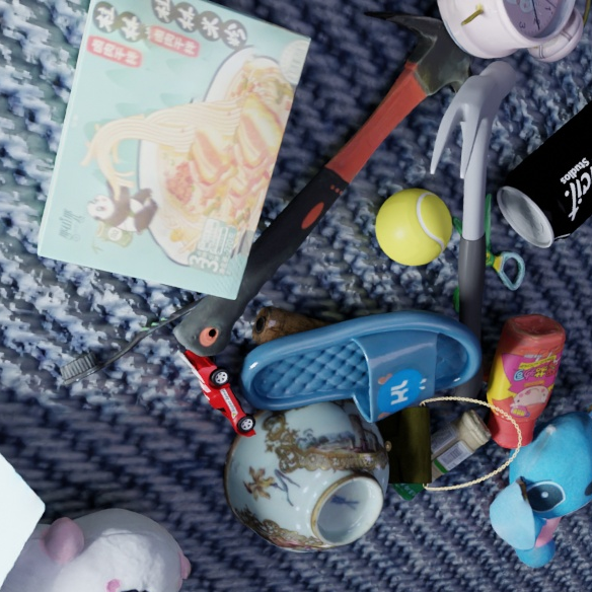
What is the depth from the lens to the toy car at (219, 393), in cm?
77.5
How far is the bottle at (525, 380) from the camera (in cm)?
92.0
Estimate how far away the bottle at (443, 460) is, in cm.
93.0
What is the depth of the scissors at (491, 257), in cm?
89.2
